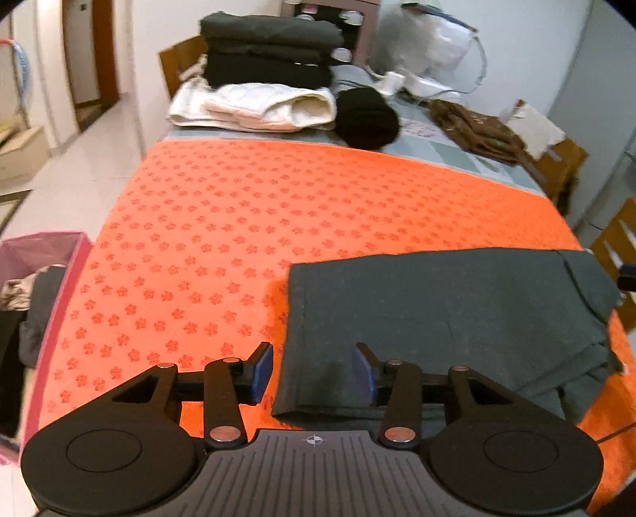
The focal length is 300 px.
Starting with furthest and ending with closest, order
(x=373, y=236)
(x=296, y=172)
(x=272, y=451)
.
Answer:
(x=296, y=172)
(x=373, y=236)
(x=272, y=451)

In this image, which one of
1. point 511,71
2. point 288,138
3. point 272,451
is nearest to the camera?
point 272,451

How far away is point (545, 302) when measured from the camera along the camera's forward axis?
9.62 inches

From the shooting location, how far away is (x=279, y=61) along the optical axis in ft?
1.360

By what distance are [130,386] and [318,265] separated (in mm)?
185

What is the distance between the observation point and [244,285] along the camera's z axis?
0.834 ft

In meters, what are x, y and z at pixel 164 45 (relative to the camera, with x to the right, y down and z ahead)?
(-0.538, -0.823, 0.720)

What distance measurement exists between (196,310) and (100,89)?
3489mm

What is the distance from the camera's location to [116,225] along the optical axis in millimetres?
273

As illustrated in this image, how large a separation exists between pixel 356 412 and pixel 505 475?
12.9cm

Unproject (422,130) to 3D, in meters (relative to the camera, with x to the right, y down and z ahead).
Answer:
(0.239, -0.322, 0.574)

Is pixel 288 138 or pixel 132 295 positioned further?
pixel 288 138

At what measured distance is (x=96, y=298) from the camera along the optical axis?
0.706ft

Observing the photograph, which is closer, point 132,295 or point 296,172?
point 132,295

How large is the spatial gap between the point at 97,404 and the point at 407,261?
0.252 metres

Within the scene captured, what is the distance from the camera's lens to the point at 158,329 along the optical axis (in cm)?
21.4

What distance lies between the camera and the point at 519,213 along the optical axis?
1.395 ft

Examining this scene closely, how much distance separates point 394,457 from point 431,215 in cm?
36.0

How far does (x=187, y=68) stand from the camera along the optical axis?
0.541 meters

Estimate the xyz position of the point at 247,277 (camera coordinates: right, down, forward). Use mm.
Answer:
(-60, 2, 260)

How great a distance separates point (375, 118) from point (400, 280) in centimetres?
29.8

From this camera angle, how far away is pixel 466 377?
85mm

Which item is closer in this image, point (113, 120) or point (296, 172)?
point (296, 172)
